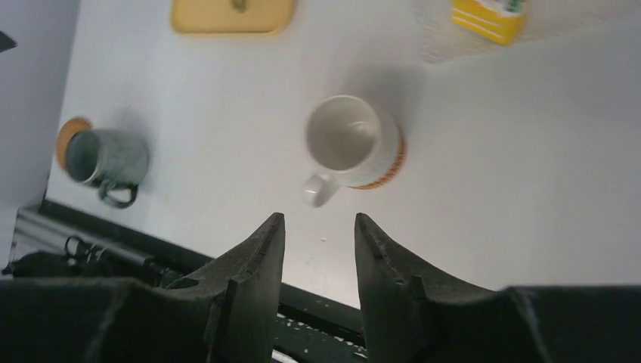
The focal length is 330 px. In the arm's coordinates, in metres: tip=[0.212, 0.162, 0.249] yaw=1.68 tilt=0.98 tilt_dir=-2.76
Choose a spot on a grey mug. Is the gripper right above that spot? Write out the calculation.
Grey mug: pixel (107, 154)
Going straight down, the gripper lands at: (401, 203)
Offset right in the image ≈ -0.398 m
Offset up in the image ≈ 0.066 m
Image right, in the arm's axes = (cos(yaw), sin(yaw)) = (cos(1.68), sin(1.68)) = (-0.109, 0.994)
Image up, in the arm's axes = (-sin(yaw), cos(yaw)) = (-0.994, -0.109)
Move = offset right × image right + offset up × image up = -0.398 × (-0.109, 0.994) + 0.066 × (-0.994, -0.109) = (-0.022, -0.403) m
New position = tip + move = (0.212, 0.162) + (-0.022, -0.403) = (0.190, -0.241) m
Length of the move = √((-0.022)² + (-0.403)²) = 0.404 m
Lined up (within 0.02 m)? 0.404 ≥ 0.02, so no
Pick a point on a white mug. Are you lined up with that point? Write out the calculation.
White mug: pixel (352, 132)
Going straight down, the gripper lands at: (401, 203)
Offset right in the image ≈ -0.058 m
Offset up in the image ≈ 0.087 m
Image right, in the arm's axes = (cos(yaw), sin(yaw)) = (cos(1.68), sin(1.68)) = (-0.109, 0.994)
Image up, in the arm's axes = (-sin(yaw), cos(yaw)) = (-0.994, -0.109)
Move = offset right × image right + offset up × image up = -0.058 × (-0.109, 0.994) + 0.087 × (-0.994, -0.109) = (-0.080, -0.067) m
New position = tip + move = (0.212, 0.162) + (-0.080, -0.067) = (0.132, 0.095) m
Length of the move = √((-0.080)² + (-0.067)²) = 0.104 m
Lined up (within 0.02 m)? 0.104 ≥ 0.02, so no
